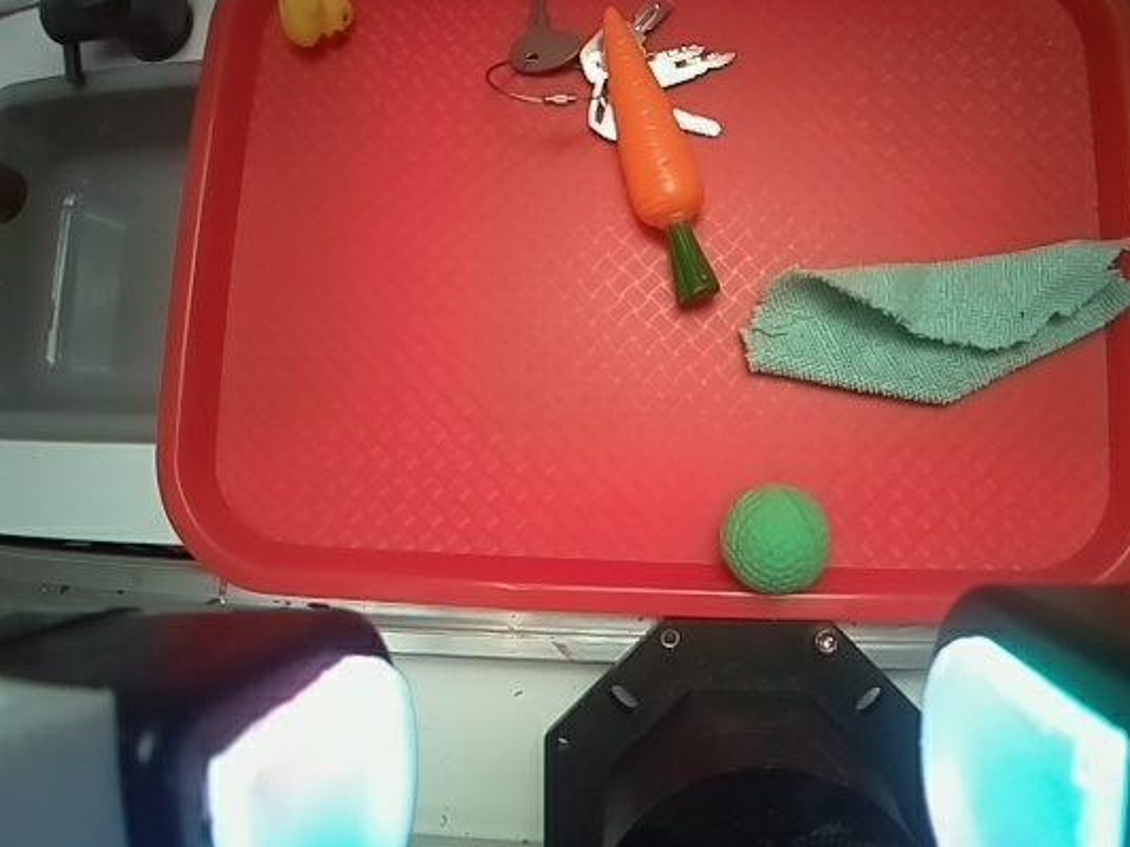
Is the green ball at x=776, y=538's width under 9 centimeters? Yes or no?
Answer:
Yes.
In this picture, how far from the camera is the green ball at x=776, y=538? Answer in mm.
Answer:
255 millimeters.
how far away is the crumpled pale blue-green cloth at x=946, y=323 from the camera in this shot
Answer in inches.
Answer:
11.0 inches.
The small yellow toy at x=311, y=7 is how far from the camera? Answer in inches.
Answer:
11.6 inches.
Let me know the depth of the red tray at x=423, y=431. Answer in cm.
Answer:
29.1 centimeters.
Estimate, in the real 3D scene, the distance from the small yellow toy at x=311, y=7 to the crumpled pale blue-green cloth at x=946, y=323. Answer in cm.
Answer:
30.3 centimeters.
